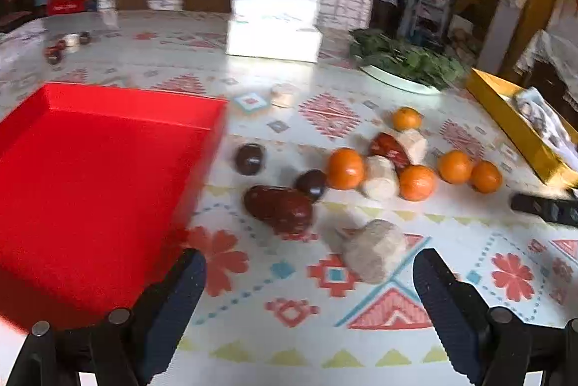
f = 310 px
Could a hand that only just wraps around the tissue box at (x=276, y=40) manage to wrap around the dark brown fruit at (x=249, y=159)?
yes
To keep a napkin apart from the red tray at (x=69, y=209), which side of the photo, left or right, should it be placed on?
right
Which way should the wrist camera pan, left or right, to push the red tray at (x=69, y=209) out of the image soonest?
right
